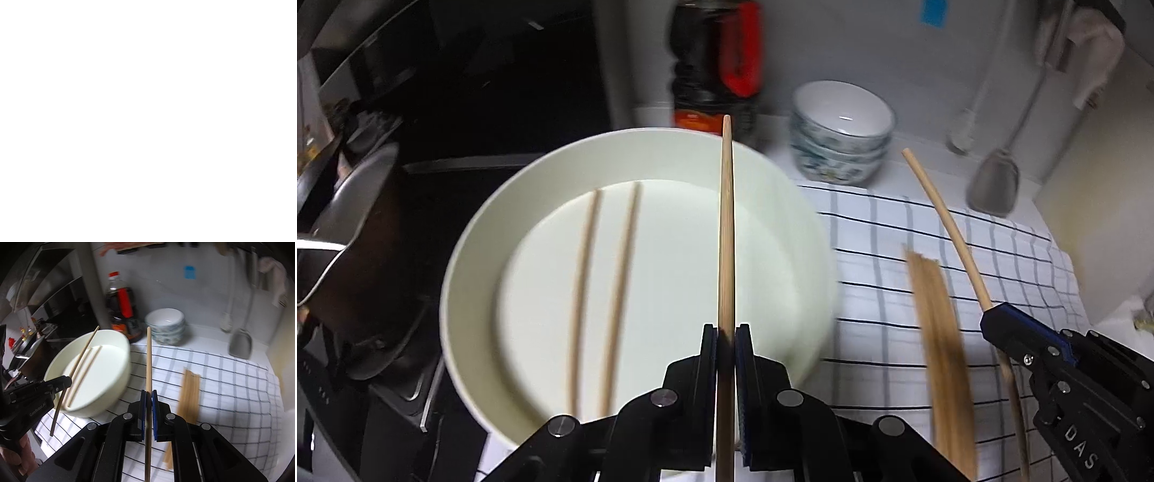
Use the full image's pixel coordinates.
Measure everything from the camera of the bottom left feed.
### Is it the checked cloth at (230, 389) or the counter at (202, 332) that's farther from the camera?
The counter.

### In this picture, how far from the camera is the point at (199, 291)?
Approximately 27.2 centimeters.

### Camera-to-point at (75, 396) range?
Approximately 25.5 centimeters.

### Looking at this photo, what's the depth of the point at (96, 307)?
Approximately 36.7 centimeters.

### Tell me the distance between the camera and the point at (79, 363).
Approximately 34.1 centimeters.

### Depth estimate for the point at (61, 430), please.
Approximately 20.8 centimeters.

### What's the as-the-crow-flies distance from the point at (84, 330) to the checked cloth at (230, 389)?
Approximately 60.1 centimeters.

